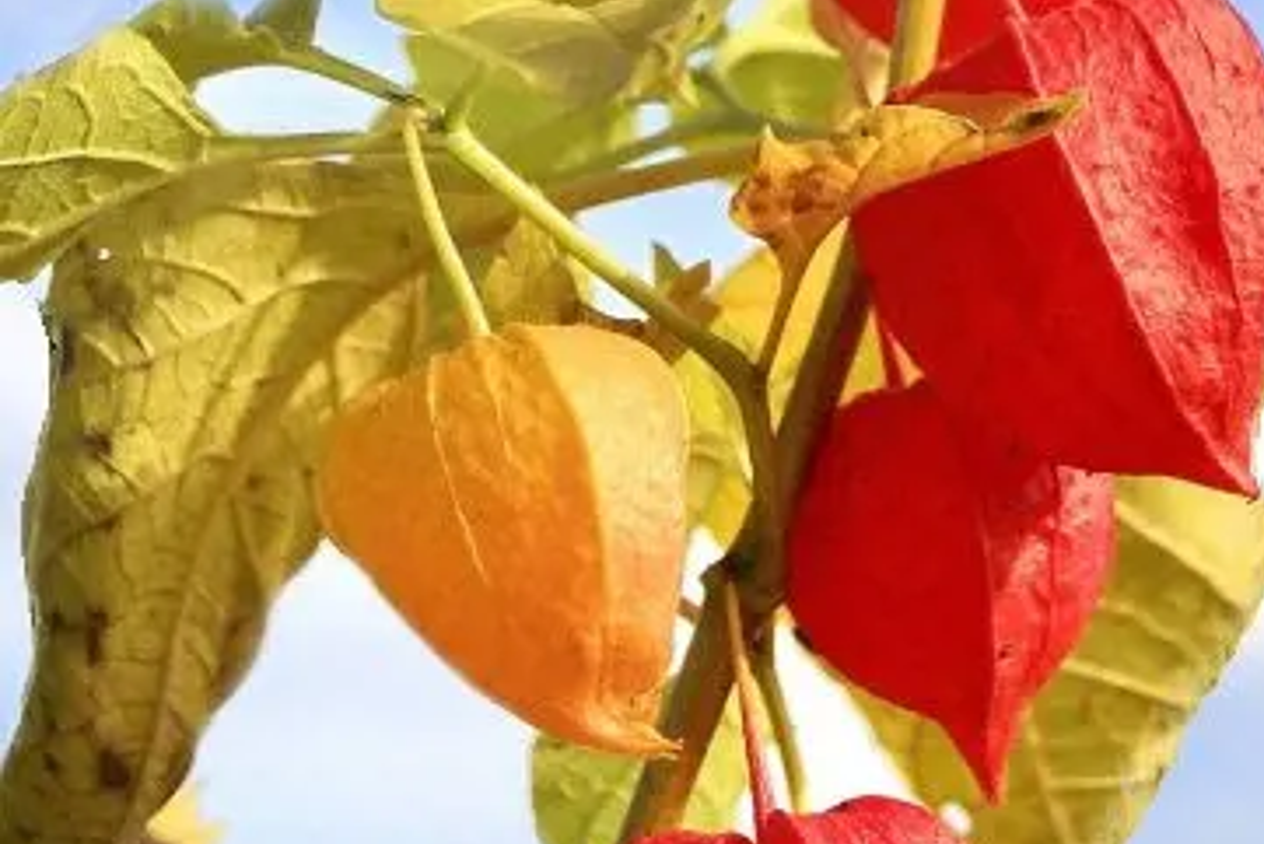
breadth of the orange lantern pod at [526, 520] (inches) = 2
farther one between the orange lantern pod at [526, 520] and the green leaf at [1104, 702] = green leaf
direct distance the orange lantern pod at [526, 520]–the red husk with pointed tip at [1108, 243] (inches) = 3
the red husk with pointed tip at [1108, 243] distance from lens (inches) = 25
